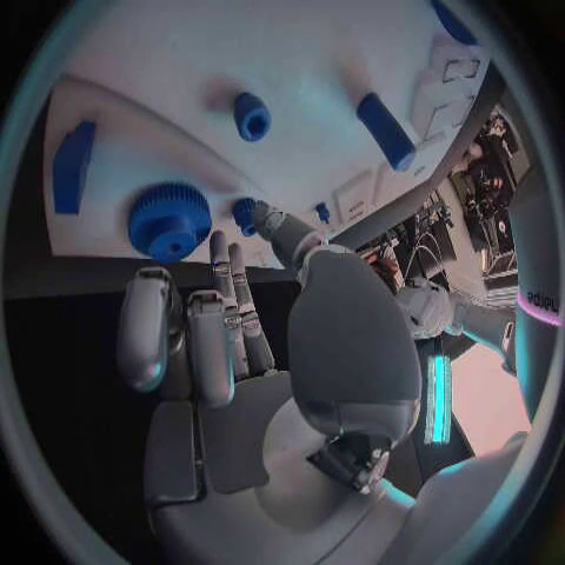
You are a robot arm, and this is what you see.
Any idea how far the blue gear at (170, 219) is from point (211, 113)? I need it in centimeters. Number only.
5.5
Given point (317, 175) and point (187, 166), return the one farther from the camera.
point (317, 175)
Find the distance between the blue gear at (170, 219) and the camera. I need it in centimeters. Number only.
8.0
